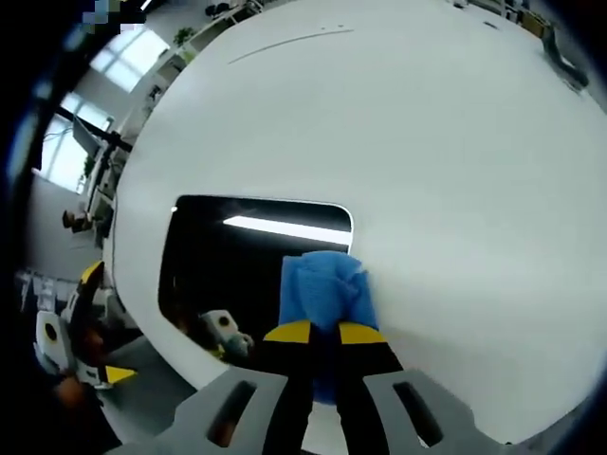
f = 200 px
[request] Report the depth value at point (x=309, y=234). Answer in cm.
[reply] 14.3cm
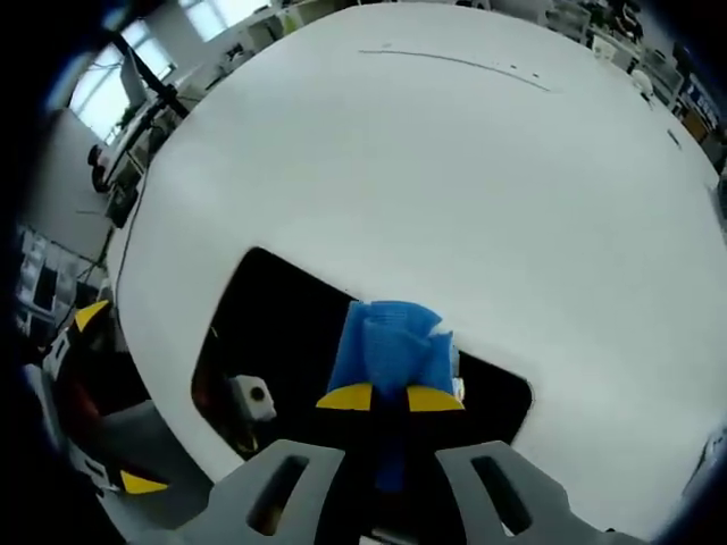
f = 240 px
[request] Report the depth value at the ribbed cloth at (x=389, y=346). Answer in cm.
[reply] 10.2cm
